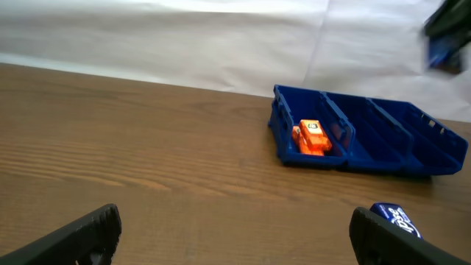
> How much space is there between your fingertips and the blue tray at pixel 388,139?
About 0.420 m.
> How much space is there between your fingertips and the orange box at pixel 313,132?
About 0.338 m.
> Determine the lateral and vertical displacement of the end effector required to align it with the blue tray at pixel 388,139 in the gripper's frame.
0.256 m right; 0.120 m down.
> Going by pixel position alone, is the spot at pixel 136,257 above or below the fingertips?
Below.
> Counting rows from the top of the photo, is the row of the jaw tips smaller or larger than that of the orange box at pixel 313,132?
Larger.
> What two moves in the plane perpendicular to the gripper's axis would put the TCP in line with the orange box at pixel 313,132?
0.120 m right; 0.105 m down.
